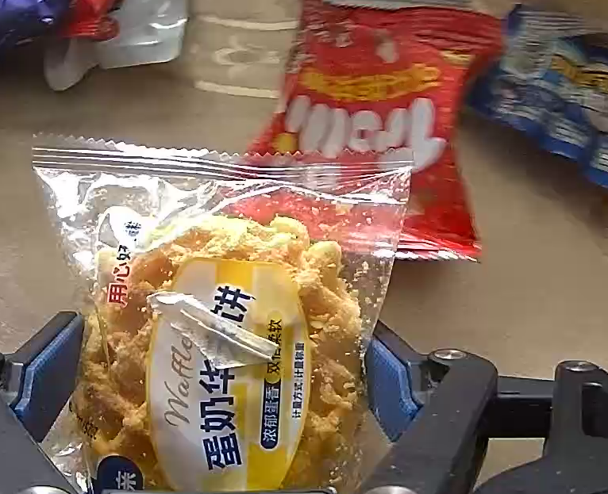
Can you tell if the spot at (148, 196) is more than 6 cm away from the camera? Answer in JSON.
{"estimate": true}
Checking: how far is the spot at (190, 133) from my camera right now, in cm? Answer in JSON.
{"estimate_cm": 19.4}
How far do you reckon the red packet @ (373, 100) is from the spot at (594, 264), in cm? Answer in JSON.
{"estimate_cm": 9.3}
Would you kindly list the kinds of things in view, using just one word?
Packets
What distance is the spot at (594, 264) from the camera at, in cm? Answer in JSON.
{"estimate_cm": 18.4}
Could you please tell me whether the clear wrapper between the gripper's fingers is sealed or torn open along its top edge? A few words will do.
Sealed along the top
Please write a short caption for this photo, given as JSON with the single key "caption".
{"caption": "A gripper around a clear-wrapped waffle, with colourful packets lying nearby"}
